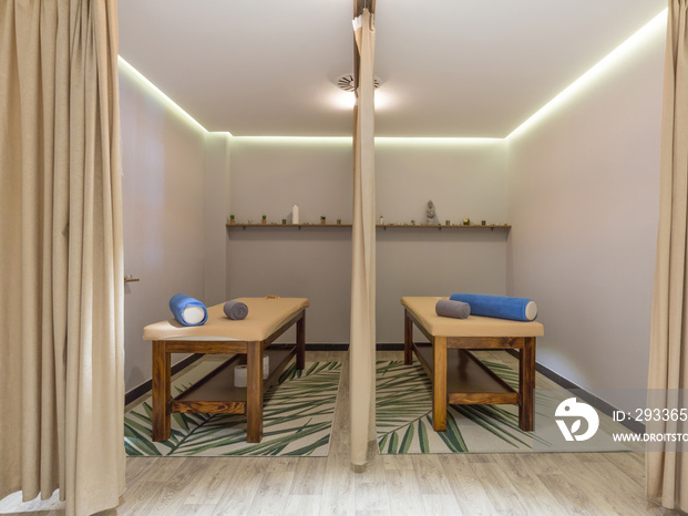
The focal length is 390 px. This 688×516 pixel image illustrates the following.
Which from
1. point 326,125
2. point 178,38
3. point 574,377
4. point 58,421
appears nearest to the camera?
point 58,421

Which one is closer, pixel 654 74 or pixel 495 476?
pixel 495 476

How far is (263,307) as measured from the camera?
2.96 meters

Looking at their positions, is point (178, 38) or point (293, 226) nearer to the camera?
point (178, 38)

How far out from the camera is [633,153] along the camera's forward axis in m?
2.33

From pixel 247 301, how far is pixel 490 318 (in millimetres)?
1951

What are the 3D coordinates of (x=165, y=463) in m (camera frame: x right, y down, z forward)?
(-0.87, 1.00, 1.95)

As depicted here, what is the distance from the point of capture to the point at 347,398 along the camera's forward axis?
2.85 metres

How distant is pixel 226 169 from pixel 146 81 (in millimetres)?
1389

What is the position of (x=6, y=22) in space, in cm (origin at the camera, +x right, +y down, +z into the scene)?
(-132, -92, 159)

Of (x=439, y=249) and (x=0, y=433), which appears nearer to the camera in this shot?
(x=0, y=433)

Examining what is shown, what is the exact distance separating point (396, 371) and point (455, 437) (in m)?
1.34

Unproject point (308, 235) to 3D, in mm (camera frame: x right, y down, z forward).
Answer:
(-397, -257, 4470)

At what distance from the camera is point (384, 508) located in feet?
5.10

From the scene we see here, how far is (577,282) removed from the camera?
2.92 m

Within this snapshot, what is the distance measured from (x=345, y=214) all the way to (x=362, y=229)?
8.54ft

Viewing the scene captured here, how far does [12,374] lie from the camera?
5.16ft

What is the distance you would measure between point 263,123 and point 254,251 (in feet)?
4.59

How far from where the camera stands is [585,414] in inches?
99.0

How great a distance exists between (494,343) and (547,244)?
1.64 m

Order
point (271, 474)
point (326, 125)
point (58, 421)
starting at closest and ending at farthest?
point (58, 421)
point (271, 474)
point (326, 125)

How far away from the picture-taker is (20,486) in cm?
160

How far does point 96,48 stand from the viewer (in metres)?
1.56
